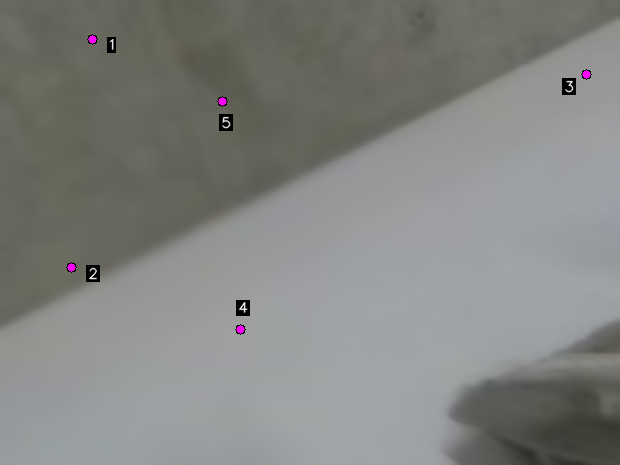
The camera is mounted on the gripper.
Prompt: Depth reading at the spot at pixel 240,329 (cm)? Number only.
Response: 49.0

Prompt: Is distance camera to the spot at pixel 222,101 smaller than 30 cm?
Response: nope

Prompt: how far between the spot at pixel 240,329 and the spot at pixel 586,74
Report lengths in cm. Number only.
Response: 36.7

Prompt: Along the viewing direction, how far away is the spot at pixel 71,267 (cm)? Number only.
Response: 63.8

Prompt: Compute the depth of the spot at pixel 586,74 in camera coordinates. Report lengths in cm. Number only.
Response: 68.9

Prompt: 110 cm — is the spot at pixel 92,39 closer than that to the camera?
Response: yep

